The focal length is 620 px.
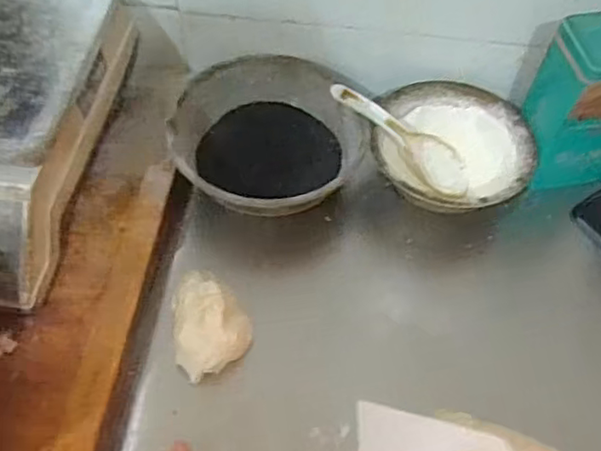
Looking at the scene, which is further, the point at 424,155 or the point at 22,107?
the point at 424,155

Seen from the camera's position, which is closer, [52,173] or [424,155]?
[52,173]

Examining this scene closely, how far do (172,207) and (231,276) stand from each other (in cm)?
11.2

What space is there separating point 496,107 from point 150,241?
0.38 m

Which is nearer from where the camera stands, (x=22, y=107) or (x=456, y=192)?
(x=22, y=107)

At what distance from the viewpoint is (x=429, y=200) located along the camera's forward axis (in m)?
0.58

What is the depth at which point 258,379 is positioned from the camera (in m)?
0.70

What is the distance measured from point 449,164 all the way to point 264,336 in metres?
0.28

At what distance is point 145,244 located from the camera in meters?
0.58

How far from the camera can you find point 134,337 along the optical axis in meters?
0.55

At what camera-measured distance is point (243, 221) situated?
2.226ft

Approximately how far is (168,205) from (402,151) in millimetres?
242

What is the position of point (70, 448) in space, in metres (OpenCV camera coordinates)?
(-0.175, 0.170, 0.473)

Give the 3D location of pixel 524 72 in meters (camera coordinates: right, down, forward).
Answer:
(0.231, -0.157, 0.641)

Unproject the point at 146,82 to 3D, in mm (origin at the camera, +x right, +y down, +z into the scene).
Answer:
(-176, -164, 712)

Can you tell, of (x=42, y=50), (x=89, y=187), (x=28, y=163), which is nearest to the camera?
(x=28, y=163)

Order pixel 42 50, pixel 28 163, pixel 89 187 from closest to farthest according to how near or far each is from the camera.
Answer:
pixel 28 163
pixel 42 50
pixel 89 187

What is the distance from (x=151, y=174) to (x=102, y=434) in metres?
0.26

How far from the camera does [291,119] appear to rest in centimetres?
70.1

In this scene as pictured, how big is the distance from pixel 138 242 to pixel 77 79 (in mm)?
155

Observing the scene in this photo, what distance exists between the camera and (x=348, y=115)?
658 mm

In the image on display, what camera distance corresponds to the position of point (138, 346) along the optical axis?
557mm

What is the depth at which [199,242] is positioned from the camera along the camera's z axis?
2.168 feet
